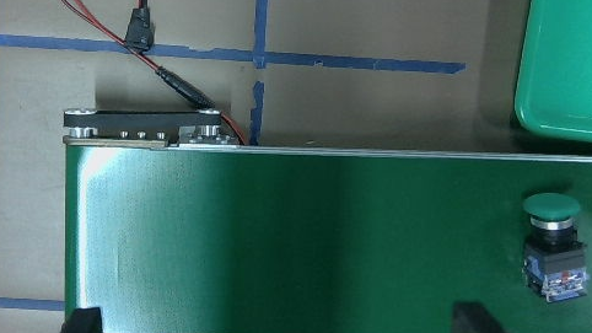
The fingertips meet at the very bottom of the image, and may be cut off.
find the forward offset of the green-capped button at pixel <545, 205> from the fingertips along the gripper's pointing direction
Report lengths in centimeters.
Close to 27.8 centimeters.
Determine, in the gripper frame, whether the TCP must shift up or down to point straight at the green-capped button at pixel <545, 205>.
Move the gripper down.
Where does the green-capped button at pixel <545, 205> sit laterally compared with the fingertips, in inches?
Should be 9.1 inches to the right.
